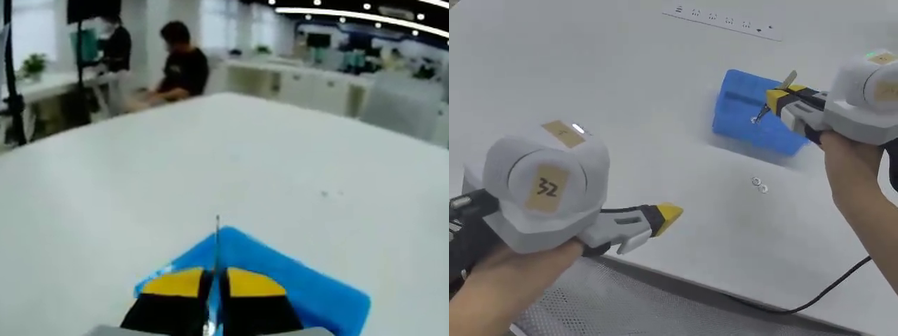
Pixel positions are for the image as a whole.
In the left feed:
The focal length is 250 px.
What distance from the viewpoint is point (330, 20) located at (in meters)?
4.578

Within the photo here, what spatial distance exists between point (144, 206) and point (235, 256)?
0.180m

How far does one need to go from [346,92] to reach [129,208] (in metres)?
2.309

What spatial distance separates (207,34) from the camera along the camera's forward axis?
4613 millimetres

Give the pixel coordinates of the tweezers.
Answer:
[216,240]

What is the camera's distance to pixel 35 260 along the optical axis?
23.9 centimetres

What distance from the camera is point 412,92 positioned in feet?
3.181

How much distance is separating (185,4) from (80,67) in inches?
93.77

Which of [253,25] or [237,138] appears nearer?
[237,138]

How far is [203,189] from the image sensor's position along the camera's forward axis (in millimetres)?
422

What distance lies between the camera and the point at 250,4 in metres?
4.896

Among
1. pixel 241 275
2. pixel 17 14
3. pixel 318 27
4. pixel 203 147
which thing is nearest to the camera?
pixel 241 275

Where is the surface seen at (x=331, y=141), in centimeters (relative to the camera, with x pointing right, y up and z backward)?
(29.3, 6.9, -63.8)

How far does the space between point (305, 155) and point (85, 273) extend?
486mm

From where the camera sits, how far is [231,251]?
0.848ft

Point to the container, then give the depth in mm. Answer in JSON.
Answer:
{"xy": [310, 297], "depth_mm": 208}

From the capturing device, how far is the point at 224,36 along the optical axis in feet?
15.962

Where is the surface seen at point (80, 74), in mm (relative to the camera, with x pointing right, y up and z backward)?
(-1001, 634, -1448)

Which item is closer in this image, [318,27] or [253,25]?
[318,27]
